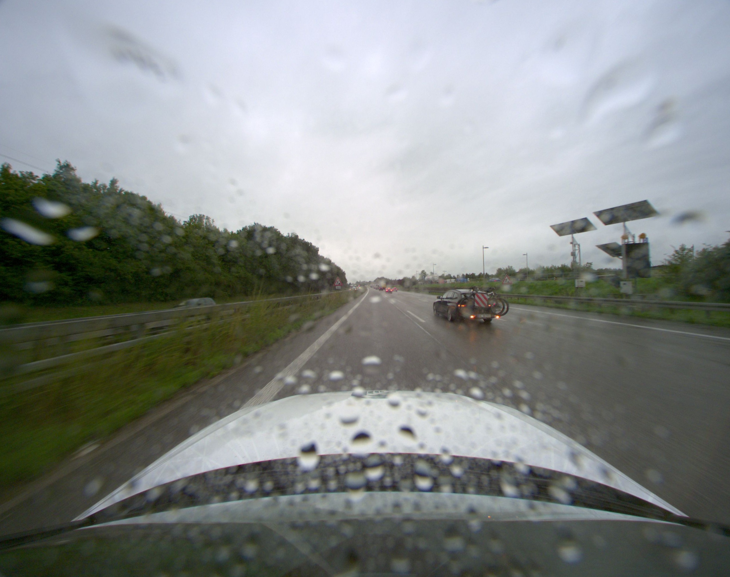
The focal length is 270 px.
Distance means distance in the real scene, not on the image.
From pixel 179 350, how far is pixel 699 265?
952 inches

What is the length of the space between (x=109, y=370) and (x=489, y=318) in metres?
9.73

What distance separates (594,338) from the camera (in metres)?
7.83

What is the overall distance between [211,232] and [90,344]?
61017 millimetres

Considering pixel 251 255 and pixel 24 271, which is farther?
pixel 251 255

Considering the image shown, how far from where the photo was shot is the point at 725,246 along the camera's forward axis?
13.4 meters

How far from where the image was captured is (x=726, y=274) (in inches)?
572

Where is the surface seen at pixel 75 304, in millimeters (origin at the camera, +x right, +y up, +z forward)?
(-26957, -1556, 24966)

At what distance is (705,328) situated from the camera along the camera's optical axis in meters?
9.41

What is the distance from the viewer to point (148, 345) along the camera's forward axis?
166 inches

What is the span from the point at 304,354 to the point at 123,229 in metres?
35.7

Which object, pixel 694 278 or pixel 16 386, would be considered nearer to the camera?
pixel 16 386

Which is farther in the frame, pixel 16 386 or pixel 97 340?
pixel 97 340

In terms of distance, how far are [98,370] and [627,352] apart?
9.51 meters

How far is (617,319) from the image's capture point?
12.2m

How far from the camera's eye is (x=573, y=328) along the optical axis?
381 inches

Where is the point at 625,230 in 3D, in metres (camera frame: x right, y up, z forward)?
(15.69, 3.44, 16.77)

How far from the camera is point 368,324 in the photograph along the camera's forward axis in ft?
37.6

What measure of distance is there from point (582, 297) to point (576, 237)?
6434mm

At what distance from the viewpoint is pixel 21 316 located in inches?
812

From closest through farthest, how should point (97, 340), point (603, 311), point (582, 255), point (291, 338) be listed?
point (97, 340) → point (291, 338) → point (603, 311) → point (582, 255)

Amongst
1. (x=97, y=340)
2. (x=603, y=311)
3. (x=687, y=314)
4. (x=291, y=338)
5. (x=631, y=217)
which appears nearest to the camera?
(x=97, y=340)

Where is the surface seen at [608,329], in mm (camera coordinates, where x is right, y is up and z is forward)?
(8148, -1424, 9335)
